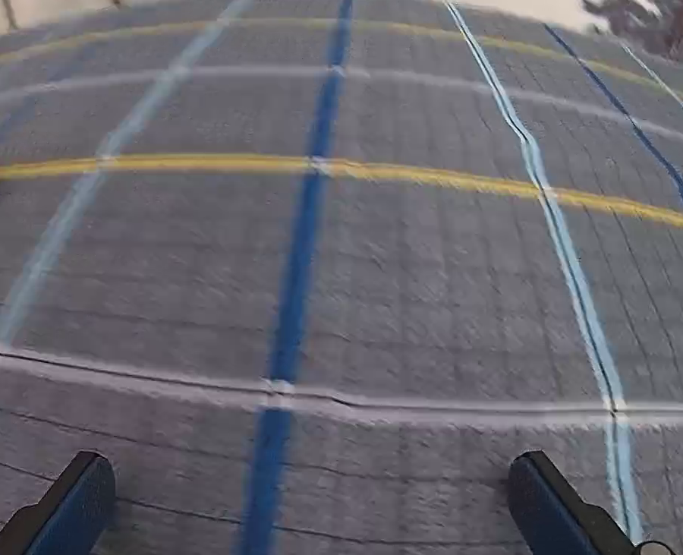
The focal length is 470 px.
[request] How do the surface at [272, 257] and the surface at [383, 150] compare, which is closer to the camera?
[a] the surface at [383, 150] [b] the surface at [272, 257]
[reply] b
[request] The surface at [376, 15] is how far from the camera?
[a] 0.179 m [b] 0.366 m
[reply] b
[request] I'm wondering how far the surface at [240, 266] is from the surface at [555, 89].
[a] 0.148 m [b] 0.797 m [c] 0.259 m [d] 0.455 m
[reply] c
